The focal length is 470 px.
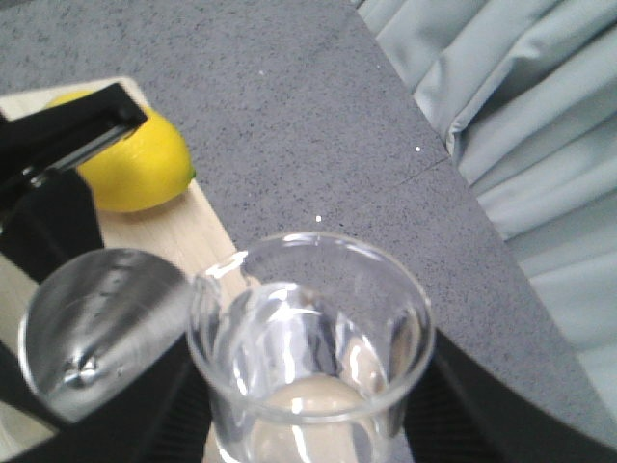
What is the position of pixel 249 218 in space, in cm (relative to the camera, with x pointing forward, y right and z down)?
(36.3, -4.9, -0.2)

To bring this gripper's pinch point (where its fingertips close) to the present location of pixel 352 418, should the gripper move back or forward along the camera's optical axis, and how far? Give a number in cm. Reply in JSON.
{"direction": "back", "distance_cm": 3.5}

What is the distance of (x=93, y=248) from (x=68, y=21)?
0.27 metres

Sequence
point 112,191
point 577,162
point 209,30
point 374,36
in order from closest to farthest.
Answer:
point 112,191 < point 209,30 < point 577,162 < point 374,36

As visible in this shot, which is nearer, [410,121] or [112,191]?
[112,191]

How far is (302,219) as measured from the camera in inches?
15.46

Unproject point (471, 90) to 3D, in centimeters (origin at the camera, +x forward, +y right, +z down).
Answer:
(49.8, 16.7, -13.7)

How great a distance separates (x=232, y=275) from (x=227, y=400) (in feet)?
0.11

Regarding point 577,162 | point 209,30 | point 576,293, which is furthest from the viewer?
point 576,293

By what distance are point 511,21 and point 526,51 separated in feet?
0.11

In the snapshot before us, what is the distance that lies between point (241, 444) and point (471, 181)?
503mm

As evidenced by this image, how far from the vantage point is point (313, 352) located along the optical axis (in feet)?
0.40

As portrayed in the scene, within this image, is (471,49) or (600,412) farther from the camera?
(600,412)

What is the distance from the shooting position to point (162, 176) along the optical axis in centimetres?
25.6

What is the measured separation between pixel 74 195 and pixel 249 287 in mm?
70

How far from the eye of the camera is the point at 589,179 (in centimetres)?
46.1

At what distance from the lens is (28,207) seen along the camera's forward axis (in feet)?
0.45

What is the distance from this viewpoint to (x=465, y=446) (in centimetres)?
7.3

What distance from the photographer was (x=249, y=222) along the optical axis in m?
0.36

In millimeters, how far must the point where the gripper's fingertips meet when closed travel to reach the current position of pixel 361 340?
12

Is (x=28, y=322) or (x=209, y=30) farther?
(x=209, y=30)

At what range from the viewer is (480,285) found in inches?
19.39

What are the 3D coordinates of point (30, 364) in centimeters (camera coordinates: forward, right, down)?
(11.2, -6.6, 3.3)

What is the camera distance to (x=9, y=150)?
13.7 centimetres

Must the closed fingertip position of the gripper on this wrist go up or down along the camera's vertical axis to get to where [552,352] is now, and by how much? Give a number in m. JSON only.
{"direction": "down", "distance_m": 0.111}

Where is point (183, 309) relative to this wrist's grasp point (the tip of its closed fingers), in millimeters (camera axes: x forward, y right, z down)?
(21, -38, -6)

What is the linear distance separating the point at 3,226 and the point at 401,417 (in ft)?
0.43
